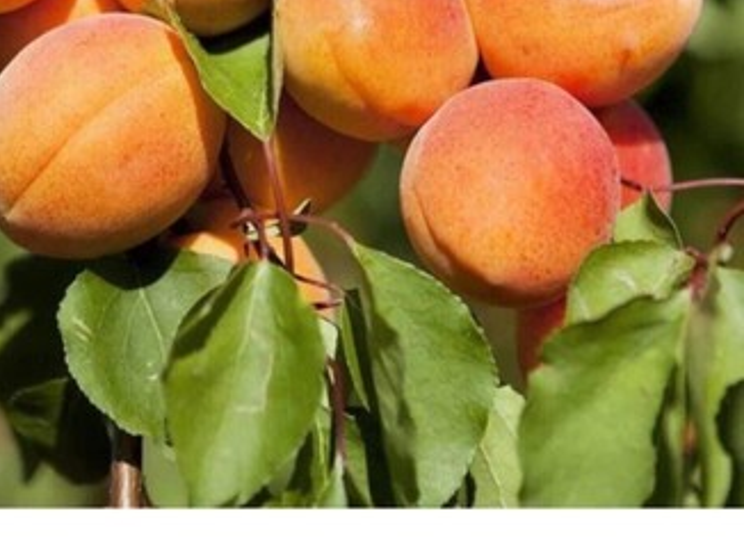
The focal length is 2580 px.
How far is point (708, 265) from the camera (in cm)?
48.5
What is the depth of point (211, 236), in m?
0.54
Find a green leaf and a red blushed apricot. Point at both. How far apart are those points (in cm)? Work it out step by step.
Green leaf: pixel (425, 377), depth: about 49.2 cm
Red blushed apricot: pixel (96, 138), depth: about 50.9 cm
Difference across the image: about 7.8 cm
Depth difference = 50.9 - 49.2 = 1.7 cm
Straight-line distance = sqrt(difference across the image^2 + depth difference^2) = sqrt(7.8^2 + 1.7^2) = 8.0 cm
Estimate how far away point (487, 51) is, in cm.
54.3
